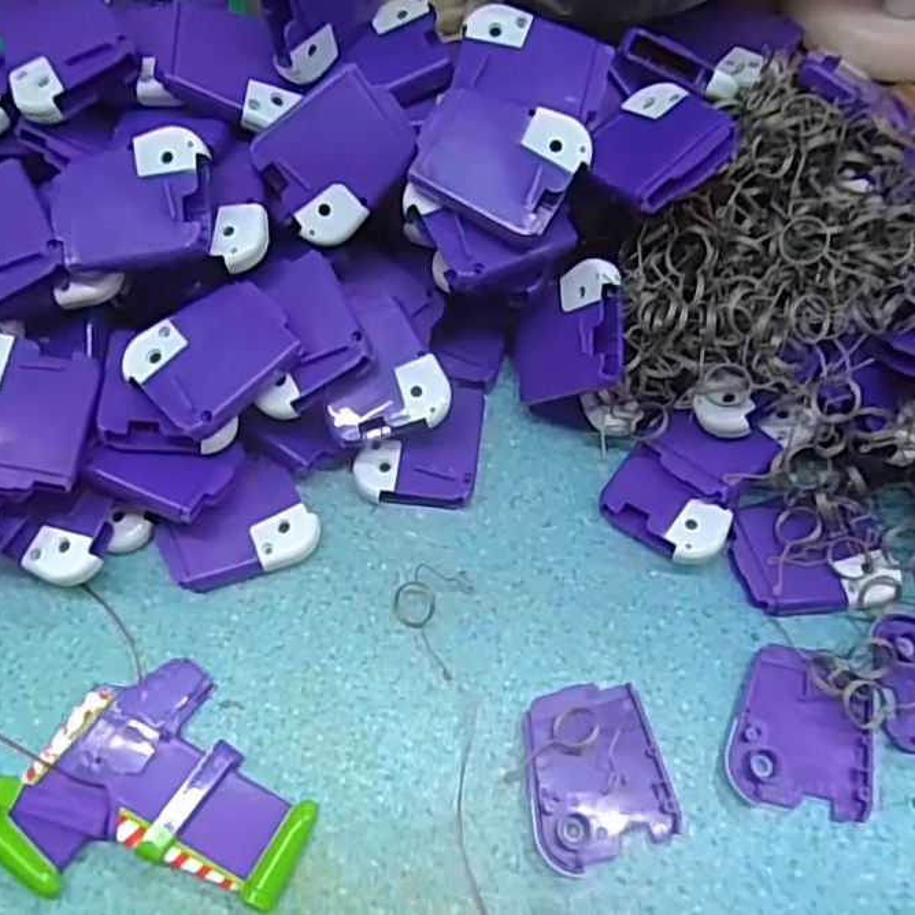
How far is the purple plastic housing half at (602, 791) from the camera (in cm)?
30.7
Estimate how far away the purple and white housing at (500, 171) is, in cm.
31.9
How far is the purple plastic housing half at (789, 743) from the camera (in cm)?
31.2
